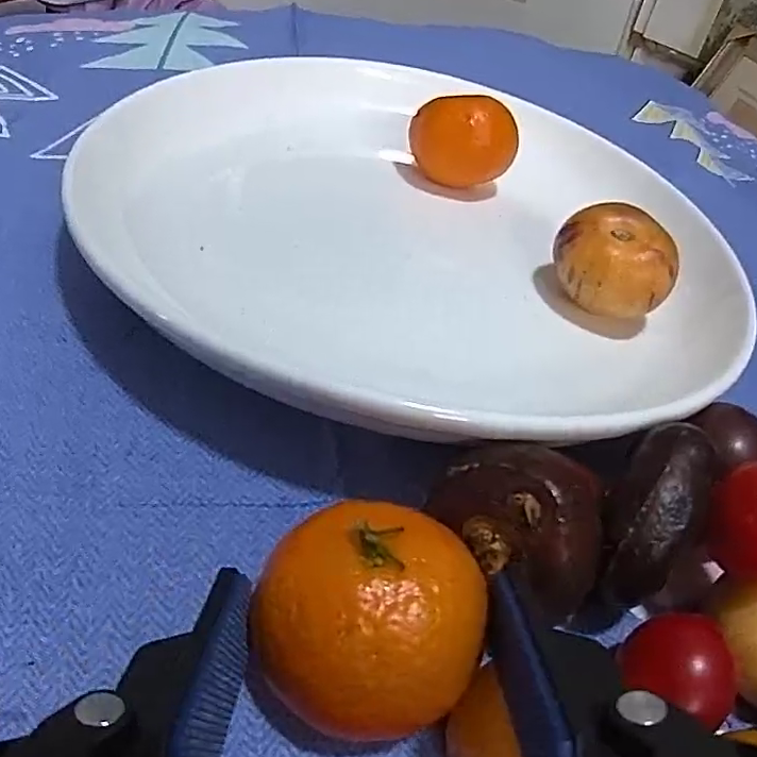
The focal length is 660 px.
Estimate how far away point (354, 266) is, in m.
0.224
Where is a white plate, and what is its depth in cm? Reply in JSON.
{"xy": [250, 206], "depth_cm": 23.7}
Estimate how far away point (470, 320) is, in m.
0.214
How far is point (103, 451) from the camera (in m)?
0.158
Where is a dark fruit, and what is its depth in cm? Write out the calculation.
Location: (522, 504)
Endpoints: (456, 460), (596, 566)
Size in pixels = sqrt((596 - 456)^2 + (566 - 460)^2) = 176 px
Physical size ≈ 3.7 cm
Depth = focal length * physical size / size in pixels = 660 * 3.7 / 176 = 13.9 cm
